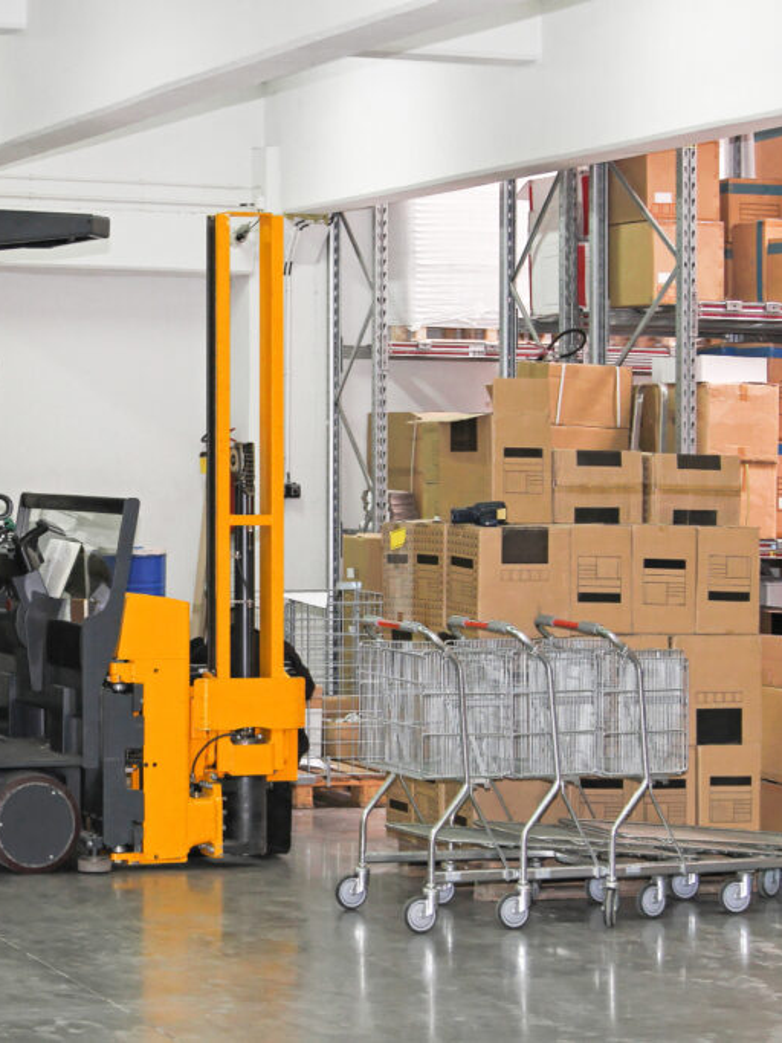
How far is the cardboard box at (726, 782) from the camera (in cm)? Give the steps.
Edges: (727, 745), (727, 827)
Actual size ≈ 34.4 cm
Size in pixels = 827 − 745 = 82 px
Focal length ≈ 2070 px
Distance from the camera = focal length × actual size / size in pixels = 2070 × 34.4 / 82 = 868.4 cm
